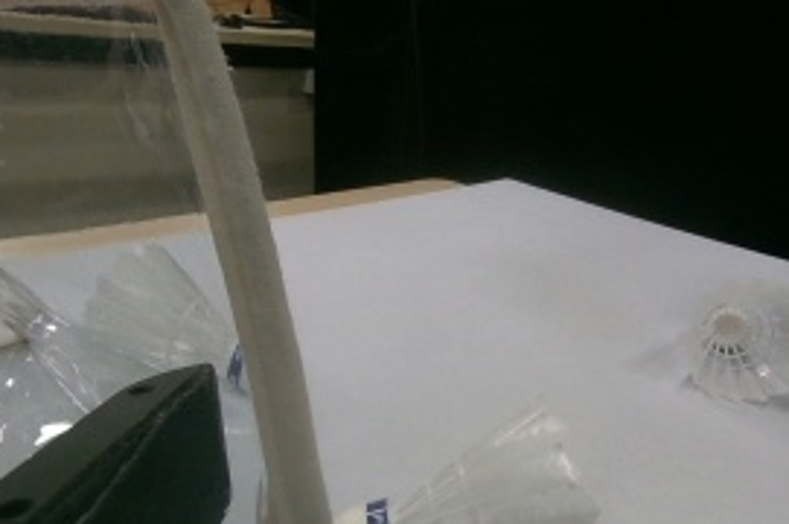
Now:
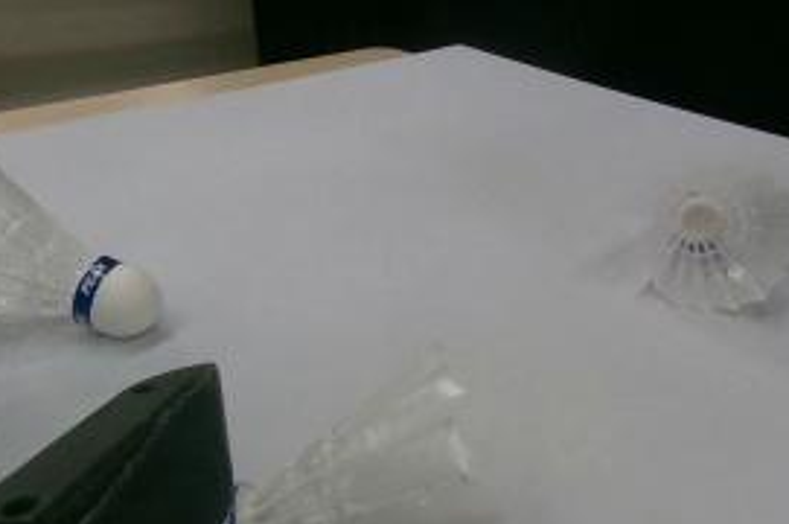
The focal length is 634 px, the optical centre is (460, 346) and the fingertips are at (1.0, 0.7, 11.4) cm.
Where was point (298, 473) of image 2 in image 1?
[437, 487]
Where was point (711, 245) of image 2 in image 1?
[739, 349]
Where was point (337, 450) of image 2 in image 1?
[469, 469]
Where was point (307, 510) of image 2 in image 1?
[445, 514]
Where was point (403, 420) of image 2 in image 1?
[520, 446]
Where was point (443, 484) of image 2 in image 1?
[556, 490]
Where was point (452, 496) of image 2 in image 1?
[562, 500]
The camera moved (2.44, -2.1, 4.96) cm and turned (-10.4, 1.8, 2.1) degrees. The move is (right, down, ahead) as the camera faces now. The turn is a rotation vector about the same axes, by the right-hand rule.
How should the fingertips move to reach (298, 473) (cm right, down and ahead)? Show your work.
Match in image 1: (437, 487)
Lens distortion: small
Without the rotation = (437, 487) rotated by (10.4, -1.8, -2.1) degrees = (421, 371)
Disparity in x = 421 - 298 = 123 px
Pixels from centre = 421 - 460 = -39 px
Depth = (focal length * move right - pixels from centre * move ahead) / disparity = (634 * 2.44 - (-39) * 4.96) / 123 = (1546.96 - (-193.44)) / 123 = 1740.4 / 123 = 14.1 cm
Right of the camera = (x - centre x) * depth / focal length = (298 - 460) * 14.1 / 634 = -3.6 cm
Down from the camera = (y - centre y) * depth / focal length = (473 - 346) * 14.1 / 634 = 2.8 cm
Offset = (right, down, depth) - fingertips = (-3.6, 2.8, 14.1) - (1.0, 0.7, 11.4) = (-4.6, 2.1, 2.7) cm
Between the fingers? no
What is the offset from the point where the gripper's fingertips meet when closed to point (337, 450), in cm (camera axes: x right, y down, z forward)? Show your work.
Match in image 1: (469, 469)
Lens distortion: small
Without the rotation = (469, 469) rotated by (10.4, -1.8, -2.1) degrees = (451, 352)
Disparity in x = 451 - 337 = 114 px
Pixels from centre = 451 - 460 = -9 px
Depth = (focal length * move right - pixels from centre * move ahead) / disparity = (634 * 2.44 - (-9) * 4.96) / 114 = (1546.96 - (-44.64)) / 114 = 1591.6 / 114 = 14.0 cm
Right of the camera = (x - centre x) * depth / focal length = (337 - 460) * 14.0 / 634 = -2.7 cm
Down from the camera = (y - centre y) * depth / focal length = (450 - 346) * 14.0 / 634 = 2.3 cm
Offset = (right, down, depth) - fingertips = (-2.7, 2.3, 14.0) - (1.0, 0.7, 11.4) = (-3.7, 1.6, 2.6) cm
Between the fingers? no
